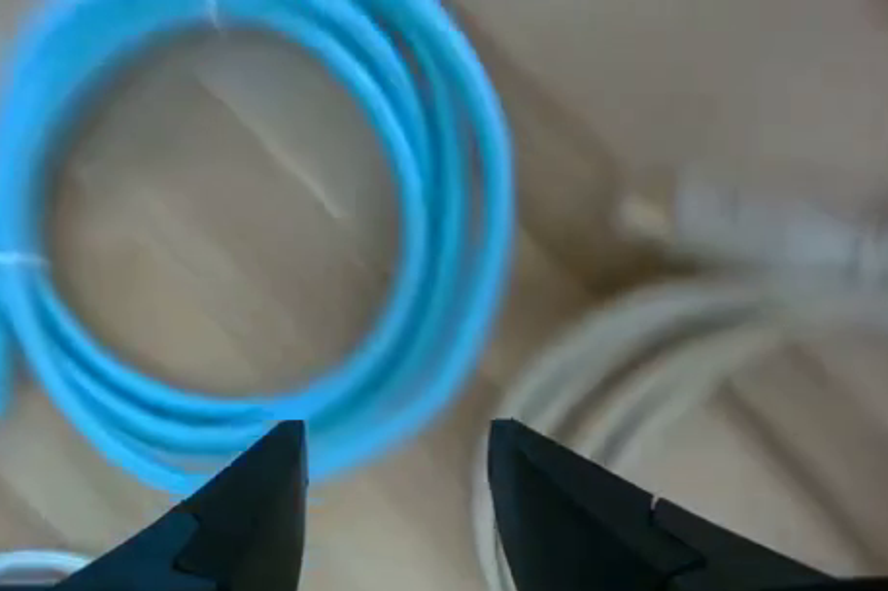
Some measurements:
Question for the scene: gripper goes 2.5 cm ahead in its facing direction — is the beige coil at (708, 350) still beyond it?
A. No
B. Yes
B
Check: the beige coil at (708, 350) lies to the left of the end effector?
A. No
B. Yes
A
